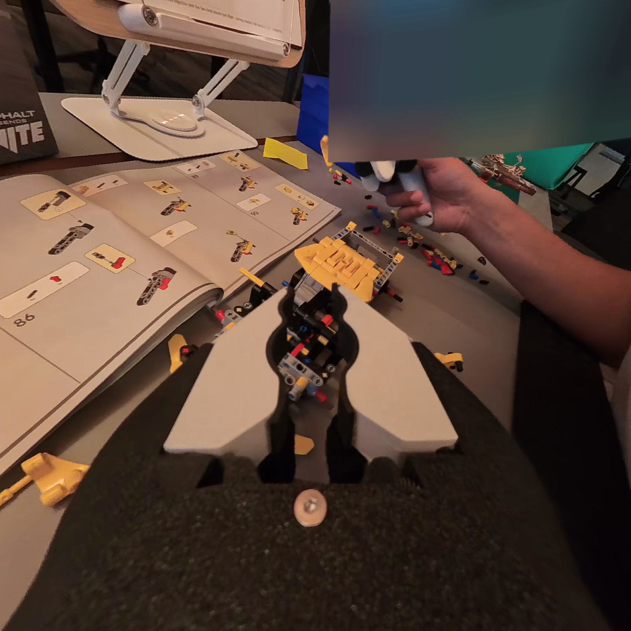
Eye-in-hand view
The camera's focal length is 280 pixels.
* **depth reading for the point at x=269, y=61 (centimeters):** 38.3
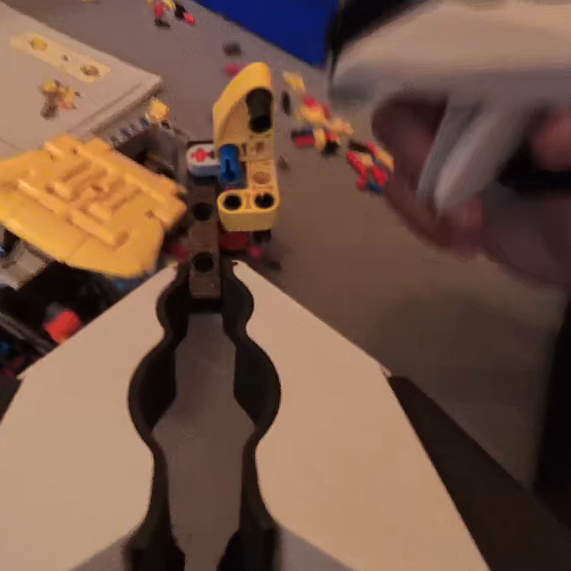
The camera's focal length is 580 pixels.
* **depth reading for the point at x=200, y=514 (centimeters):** 20.0
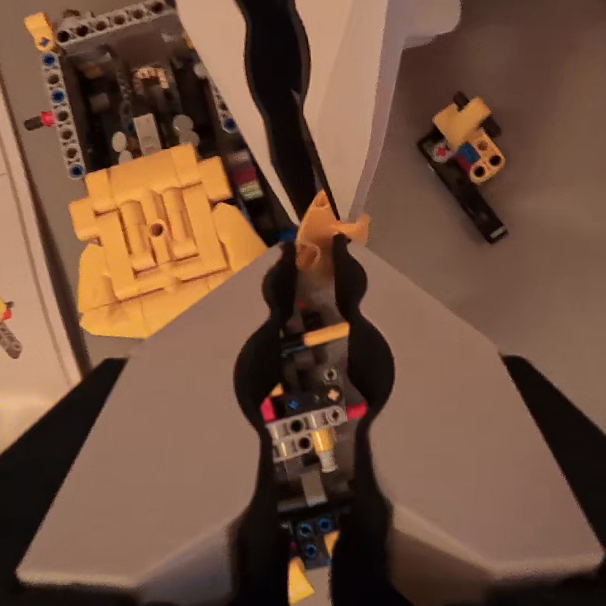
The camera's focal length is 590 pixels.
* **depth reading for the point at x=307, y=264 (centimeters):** 14.7
